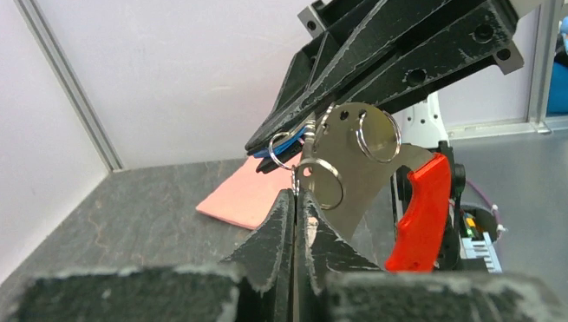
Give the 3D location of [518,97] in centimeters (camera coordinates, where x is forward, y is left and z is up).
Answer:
(73.2, -47.6, 12.8)

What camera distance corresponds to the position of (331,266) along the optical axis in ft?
0.256

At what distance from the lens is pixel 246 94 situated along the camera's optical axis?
0.847 m

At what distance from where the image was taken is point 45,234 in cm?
81.1

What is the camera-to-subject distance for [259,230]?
104mm

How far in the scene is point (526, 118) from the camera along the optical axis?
0.747 m

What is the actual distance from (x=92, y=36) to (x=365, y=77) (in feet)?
2.793

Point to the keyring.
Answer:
[320,184]

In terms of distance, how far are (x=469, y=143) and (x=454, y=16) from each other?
2.134ft

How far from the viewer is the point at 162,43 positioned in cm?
82.0

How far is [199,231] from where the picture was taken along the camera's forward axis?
701 mm

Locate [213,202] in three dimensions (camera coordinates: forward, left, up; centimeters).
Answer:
(73.3, 13.4, -8.0)

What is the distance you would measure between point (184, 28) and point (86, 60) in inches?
10.39

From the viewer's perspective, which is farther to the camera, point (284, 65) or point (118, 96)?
point (118, 96)

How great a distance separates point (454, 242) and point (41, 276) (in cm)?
70.9

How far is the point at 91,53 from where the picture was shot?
864mm

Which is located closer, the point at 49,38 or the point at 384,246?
the point at 384,246

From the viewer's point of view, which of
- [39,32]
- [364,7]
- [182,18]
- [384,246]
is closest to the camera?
[364,7]
